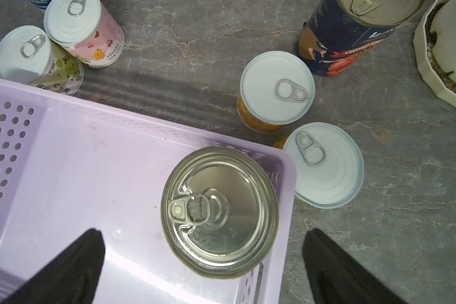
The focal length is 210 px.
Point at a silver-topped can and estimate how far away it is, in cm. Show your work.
Pixel: (219, 201)
Edge pixels: (161, 212), (278, 212)
Apparent size = 278 - 161 = 117 px
True size: about 8.4 cm
Distance = focal length * true size / apparent size = 210 * 8.4 / 117 = 15.1 cm
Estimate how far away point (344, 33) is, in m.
0.199
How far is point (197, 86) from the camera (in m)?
0.292
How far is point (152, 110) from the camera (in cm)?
29.1
